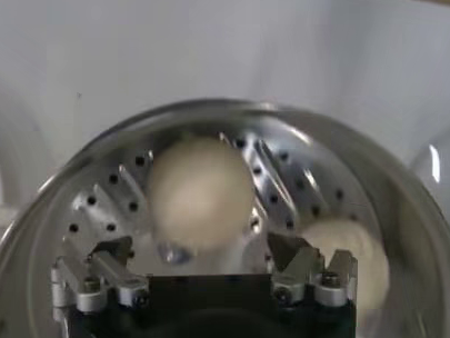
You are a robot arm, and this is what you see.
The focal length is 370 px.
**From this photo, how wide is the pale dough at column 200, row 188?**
68 mm

